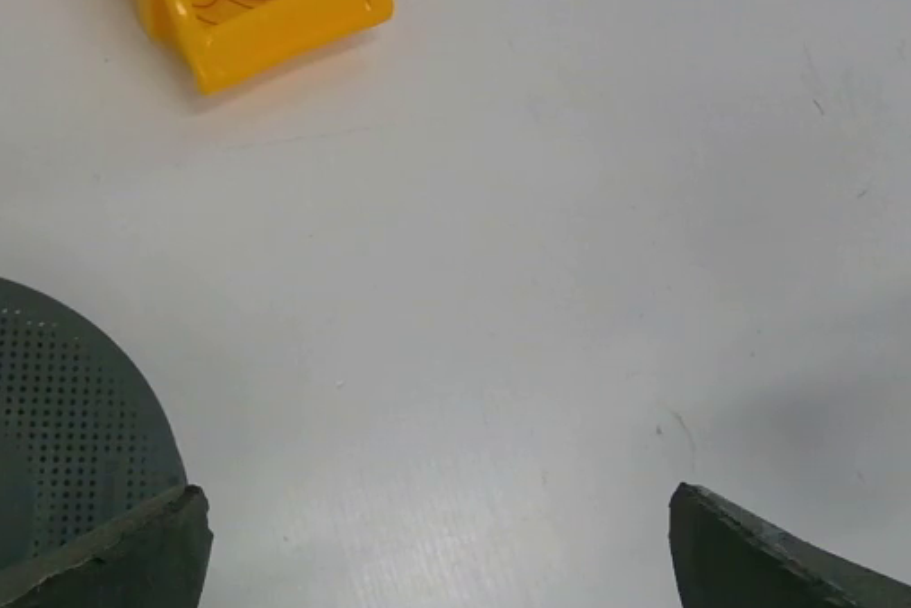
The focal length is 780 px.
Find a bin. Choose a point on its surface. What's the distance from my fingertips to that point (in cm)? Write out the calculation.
Where the fingertips would meet: pixel (436, 509), depth ≈ 14.9 cm
Bin: pixel (273, 33), depth ≈ 39.9 cm
Forward = object depth - fingertip depth = 39.9 - 14.9 = 25.0 cm
Right of the fingertips ≈ -8.7 cm
Down from the fingertips ≈ -21.6 cm
Distance = sqrt(forward^2 + right^2 + down^2) = sqrt(25.0^2 + (-8.7)^2 + (-21.6)^2) = 34.2 cm
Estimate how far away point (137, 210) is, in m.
0.402
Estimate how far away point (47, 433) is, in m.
0.307
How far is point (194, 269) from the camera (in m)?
0.403
